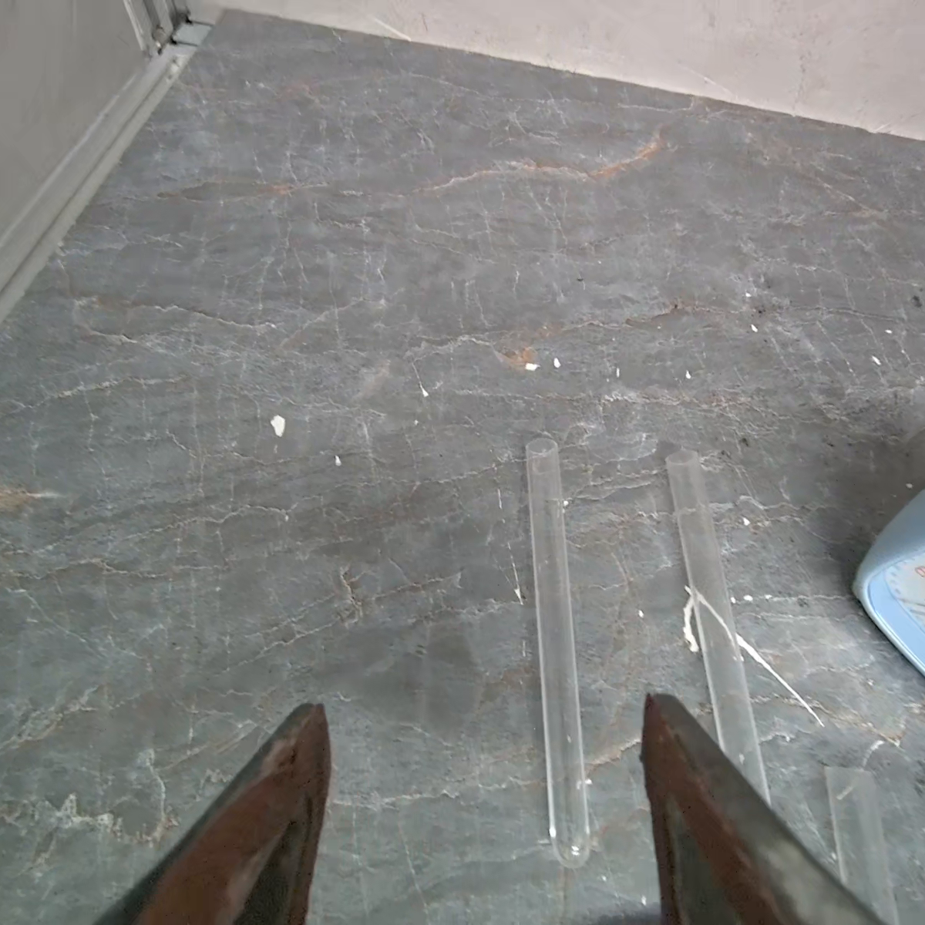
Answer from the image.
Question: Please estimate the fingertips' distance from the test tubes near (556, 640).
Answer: 12.5 centimeters

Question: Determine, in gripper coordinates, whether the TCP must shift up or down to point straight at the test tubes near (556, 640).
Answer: down

